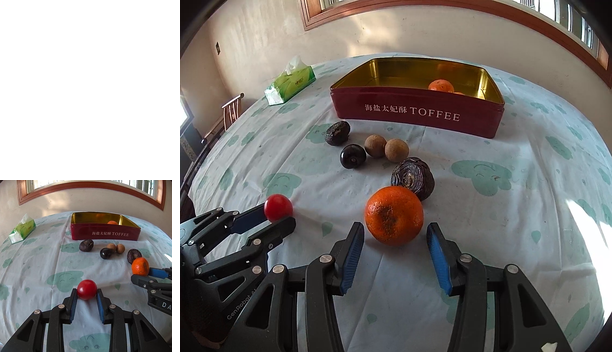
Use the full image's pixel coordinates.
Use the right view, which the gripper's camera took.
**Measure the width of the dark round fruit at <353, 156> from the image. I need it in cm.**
Probably around 2.7 cm.

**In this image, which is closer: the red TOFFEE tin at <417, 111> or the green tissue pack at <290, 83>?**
the red TOFFEE tin

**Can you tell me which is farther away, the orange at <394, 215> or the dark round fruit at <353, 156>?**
The dark round fruit is the farther one.

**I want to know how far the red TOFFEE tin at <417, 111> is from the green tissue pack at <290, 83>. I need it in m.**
They're about 0.362 m apart.

